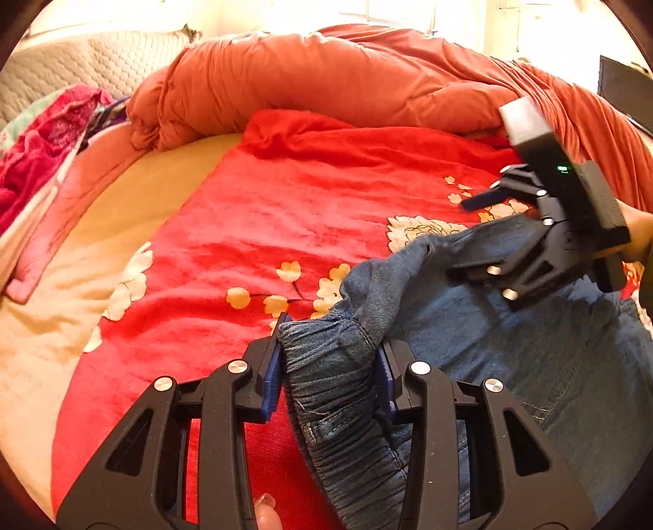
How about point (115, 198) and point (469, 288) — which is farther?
point (115, 198)

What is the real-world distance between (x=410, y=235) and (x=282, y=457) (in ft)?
0.72

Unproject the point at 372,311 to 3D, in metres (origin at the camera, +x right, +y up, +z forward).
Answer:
(0.022, -0.024, 0.116)

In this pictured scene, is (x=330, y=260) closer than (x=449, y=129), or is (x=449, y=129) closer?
(x=330, y=260)

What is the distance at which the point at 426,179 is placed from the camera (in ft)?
1.14

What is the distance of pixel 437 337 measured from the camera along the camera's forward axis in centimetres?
13.1

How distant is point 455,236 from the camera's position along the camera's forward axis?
20.2 cm

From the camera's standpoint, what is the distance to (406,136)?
379mm

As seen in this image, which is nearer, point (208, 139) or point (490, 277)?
point (490, 277)

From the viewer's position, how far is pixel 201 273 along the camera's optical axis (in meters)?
0.18

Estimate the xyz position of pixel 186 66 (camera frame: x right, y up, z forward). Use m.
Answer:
(-0.303, 0.425, 0.360)

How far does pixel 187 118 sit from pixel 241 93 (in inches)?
5.71

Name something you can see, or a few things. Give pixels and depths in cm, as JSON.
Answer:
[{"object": "pants", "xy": [510, 367], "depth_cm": 11.7}]

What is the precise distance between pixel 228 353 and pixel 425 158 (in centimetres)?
39.8

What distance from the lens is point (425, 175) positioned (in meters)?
0.35

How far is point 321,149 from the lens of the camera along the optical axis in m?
0.36

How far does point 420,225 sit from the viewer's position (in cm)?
25.4

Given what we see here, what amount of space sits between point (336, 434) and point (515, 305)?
156mm
